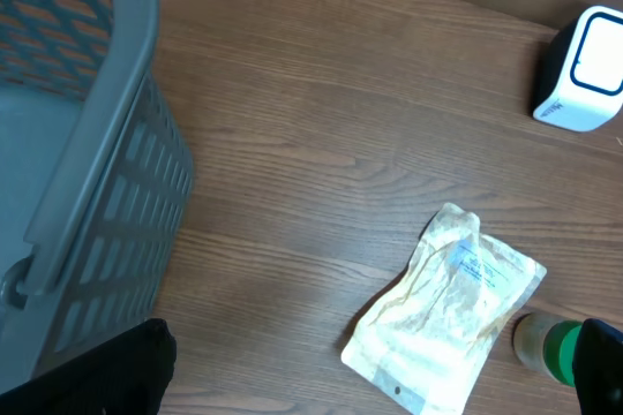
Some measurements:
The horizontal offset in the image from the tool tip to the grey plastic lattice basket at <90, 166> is four inches to the left.
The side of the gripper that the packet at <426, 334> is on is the right.
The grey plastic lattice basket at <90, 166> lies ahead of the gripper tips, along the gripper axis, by three inches.
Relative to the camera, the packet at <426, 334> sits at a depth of sixteen inches.
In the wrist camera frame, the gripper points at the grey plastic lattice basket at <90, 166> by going up.
